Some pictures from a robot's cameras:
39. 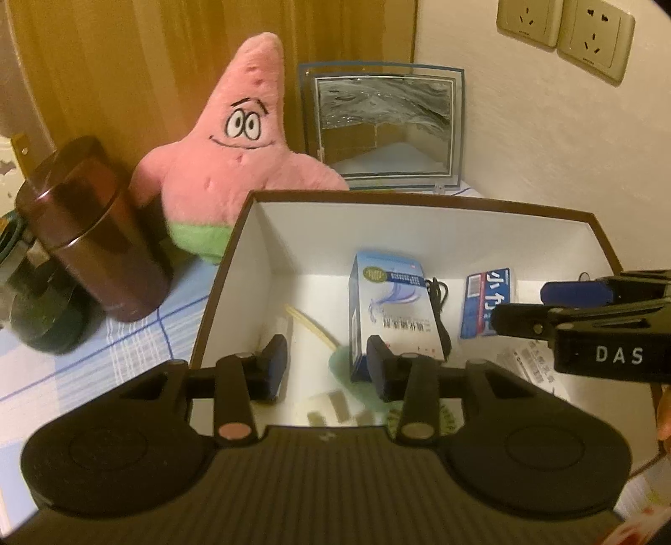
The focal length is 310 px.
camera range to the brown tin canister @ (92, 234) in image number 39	23 cm
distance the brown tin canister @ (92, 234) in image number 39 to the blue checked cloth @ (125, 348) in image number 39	14 cm
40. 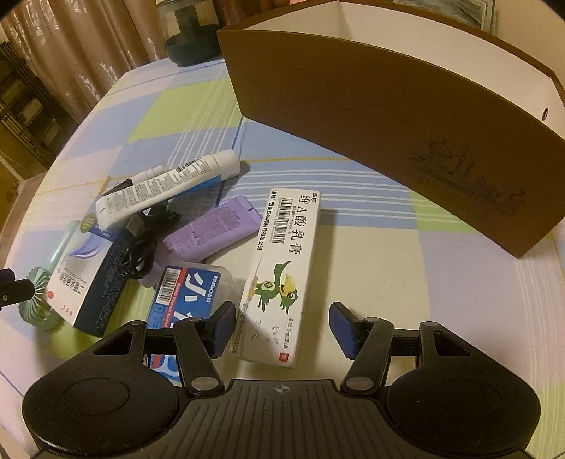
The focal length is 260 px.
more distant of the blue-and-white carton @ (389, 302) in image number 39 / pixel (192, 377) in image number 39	the blue-and-white carton @ (389, 302) in image number 39
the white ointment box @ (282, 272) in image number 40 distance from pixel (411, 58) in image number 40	16 cm
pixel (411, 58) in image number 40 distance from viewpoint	11 cm
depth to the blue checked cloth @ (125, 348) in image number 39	29 cm
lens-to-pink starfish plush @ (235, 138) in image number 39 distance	27 cm
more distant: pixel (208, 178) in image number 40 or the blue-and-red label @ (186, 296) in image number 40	pixel (208, 178) in image number 40
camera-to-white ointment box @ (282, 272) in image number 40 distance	16 cm
